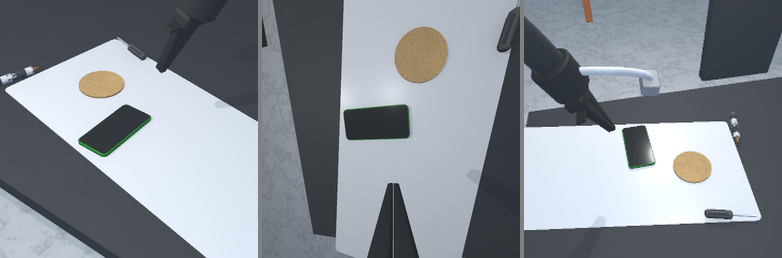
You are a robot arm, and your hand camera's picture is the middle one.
Which way should you move, and how far in each direction, so you point directly at the screwdriver at (509, 30)? No need to be exact. Say it as you would aloud.
=> Right eighteen centimetres / up sixteen centimetres
Need to know: does aligning with the phone at (377, 123) require a leftward move of the jaws? Yes or no?
=> Yes
How far is the coaster at (420, 55) from where the fingertips are? No need to be exact. Say it as you would aloud.
=> Twenty-three centimetres
How much does the wrist need to advance for the fingertips to be even with the screwdriver at (509, 30)? No need to be exact. Say it as you would aloud.
=> Sixteen centimetres
